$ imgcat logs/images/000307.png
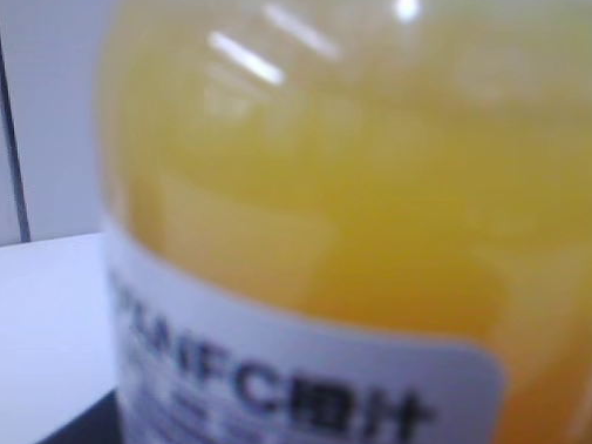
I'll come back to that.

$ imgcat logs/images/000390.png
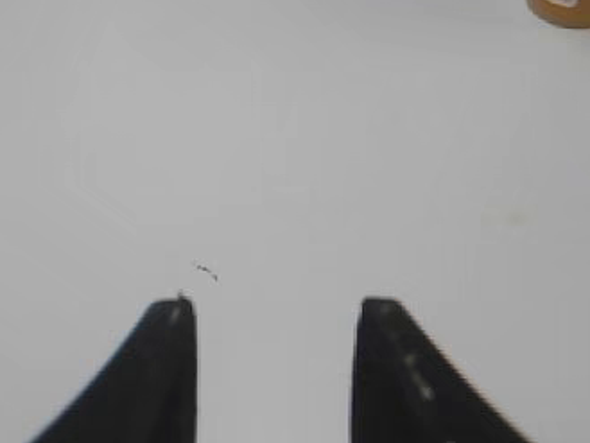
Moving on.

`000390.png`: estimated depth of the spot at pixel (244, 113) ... 47.3 centimeters
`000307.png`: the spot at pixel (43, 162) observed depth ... 24.5 centimeters
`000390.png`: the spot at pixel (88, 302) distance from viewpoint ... 40.4 centimeters
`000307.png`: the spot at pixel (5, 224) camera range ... 24.8 centimeters
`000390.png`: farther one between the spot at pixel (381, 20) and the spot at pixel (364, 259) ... the spot at pixel (381, 20)
